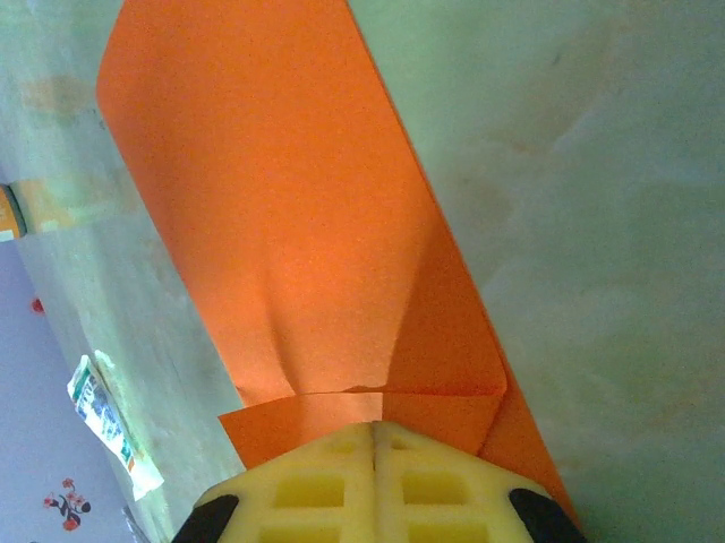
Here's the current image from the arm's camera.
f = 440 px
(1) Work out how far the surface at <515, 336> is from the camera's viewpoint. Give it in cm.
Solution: Approx. 6.2cm.
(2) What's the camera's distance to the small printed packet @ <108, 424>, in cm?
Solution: Approx. 37.7cm.
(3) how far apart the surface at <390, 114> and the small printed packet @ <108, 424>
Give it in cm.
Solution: Approx. 41.5cm.
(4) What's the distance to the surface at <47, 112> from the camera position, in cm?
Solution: Approx. 21.5cm.
